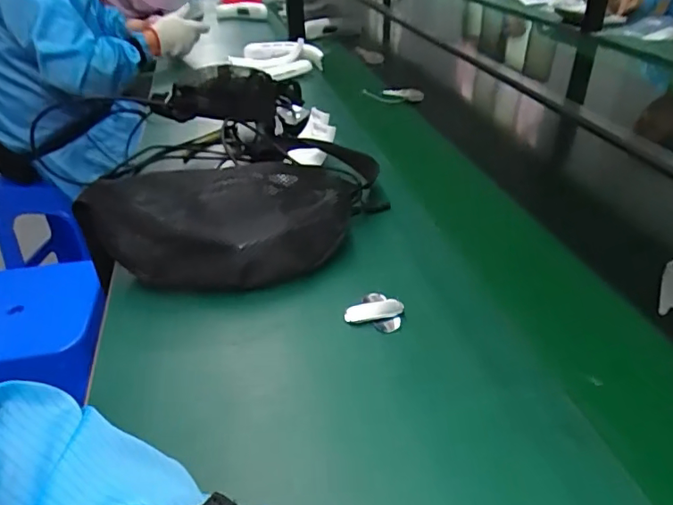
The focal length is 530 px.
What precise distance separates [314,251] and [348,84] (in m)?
0.82

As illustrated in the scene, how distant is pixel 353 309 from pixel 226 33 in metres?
1.67

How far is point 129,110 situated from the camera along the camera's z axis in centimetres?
138.3

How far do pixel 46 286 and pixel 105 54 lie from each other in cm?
53.2

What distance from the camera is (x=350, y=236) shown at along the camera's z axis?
0.63 meters

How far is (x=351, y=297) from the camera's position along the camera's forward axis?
1.813ft

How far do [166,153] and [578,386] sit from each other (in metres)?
0.65

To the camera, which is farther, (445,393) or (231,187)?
(231,187)

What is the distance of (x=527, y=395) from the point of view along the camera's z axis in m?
0.45

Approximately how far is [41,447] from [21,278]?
2.989ft

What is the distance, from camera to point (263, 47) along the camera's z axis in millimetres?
1317

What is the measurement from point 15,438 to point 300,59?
1144 millimetres

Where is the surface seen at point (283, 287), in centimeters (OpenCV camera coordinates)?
(-5.7, 3.8, 57.3)

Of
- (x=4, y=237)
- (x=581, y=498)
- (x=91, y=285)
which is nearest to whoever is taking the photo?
(x=581, y=498)

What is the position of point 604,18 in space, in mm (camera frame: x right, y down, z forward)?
(851, -743, 1683)

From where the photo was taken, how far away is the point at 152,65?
4.383 feet

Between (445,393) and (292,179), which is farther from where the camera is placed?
(292,179)

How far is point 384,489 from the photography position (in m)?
0.41

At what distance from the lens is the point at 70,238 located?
68.31 inches

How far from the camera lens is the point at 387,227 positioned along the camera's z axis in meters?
0.69

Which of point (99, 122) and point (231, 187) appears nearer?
point (231, 187)

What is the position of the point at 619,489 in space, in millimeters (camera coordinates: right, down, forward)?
(203, 170, 381)

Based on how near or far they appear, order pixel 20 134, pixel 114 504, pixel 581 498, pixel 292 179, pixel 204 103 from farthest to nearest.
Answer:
pixel 20 134
pixel 204 103
pixel 292 179
pixel 581 498
pixel 114 504
